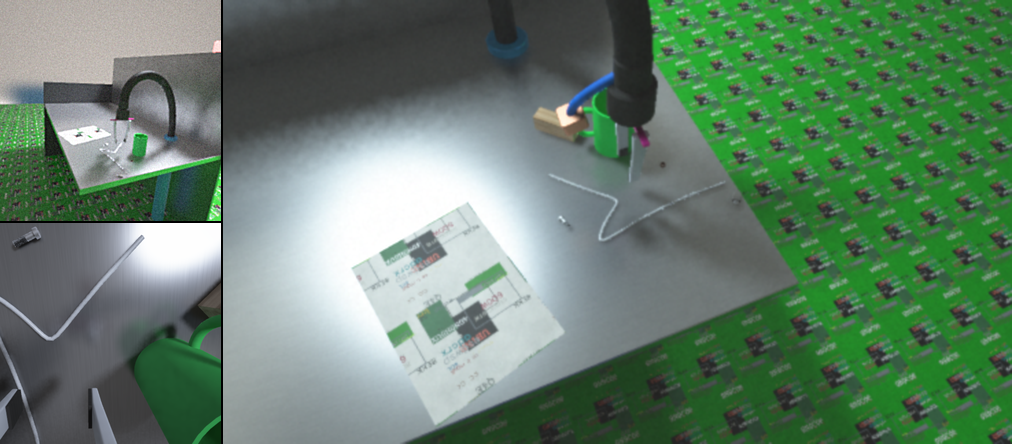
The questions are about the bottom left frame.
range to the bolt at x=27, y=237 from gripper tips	140 mm
